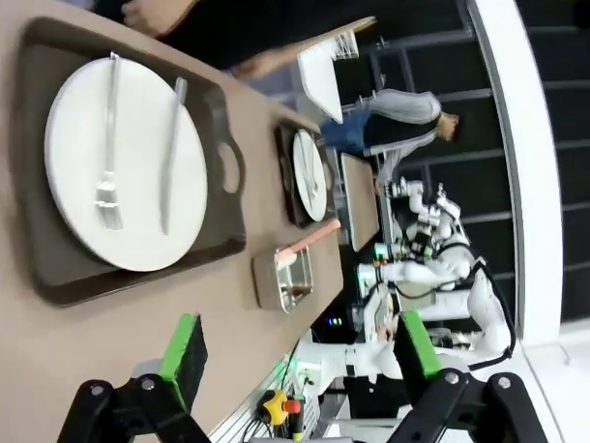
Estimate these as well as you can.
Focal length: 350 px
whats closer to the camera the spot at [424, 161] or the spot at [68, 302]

spot at [68, 302]

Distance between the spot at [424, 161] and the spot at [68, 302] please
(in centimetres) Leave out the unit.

419

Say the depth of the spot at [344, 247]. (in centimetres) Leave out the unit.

211

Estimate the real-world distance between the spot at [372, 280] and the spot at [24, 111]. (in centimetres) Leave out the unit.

219

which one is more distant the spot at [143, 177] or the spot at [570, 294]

spot at [570, 294]

